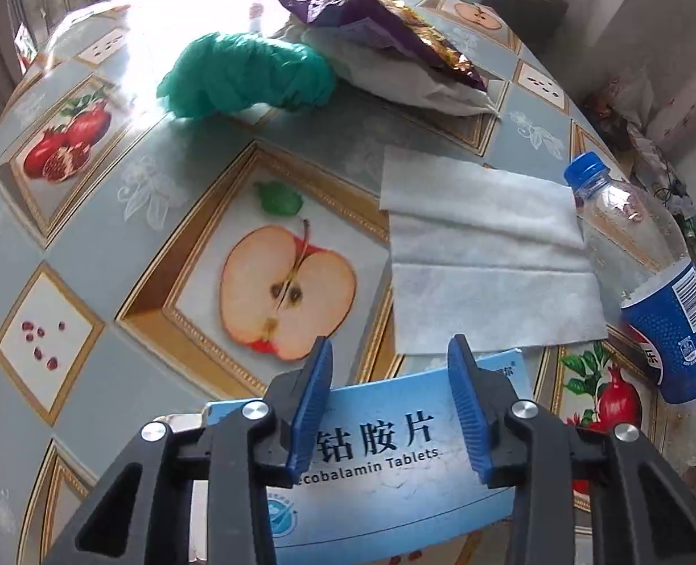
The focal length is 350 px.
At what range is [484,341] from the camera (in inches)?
6.66

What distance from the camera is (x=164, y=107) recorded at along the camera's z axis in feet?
0.67

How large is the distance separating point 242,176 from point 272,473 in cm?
16.4

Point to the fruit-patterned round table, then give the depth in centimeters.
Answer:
(106, 217), 16.8 centimeters

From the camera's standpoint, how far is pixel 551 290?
0.19m

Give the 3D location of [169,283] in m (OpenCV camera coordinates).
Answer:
(-0.091, 0.002, 0.160)

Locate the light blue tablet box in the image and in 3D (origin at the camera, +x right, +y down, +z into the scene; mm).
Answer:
(384, 501), at (10, 76, 104)

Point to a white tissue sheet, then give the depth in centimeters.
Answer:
[481, 262], 18.7 centimeters

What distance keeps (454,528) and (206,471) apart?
9.0 cm

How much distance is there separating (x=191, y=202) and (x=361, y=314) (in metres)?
0.11

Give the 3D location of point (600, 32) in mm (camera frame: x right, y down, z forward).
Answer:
(881, -902, 759)

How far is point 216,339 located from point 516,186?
8.21 inches

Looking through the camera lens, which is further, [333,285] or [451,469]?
[333,285]

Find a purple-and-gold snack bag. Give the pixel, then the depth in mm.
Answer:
(379, 23), 169 mm

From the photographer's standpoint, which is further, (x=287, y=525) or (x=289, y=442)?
(x=287, y=525)

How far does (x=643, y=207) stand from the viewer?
0.511ft

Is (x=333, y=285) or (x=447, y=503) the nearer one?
(x=447, y=503)

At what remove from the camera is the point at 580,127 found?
26.6cm

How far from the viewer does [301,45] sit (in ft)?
0.59

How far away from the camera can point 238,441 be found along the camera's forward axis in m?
0.07

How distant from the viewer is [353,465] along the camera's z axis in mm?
107

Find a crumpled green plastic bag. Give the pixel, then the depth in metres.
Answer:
(242, 74), 0.167 metres
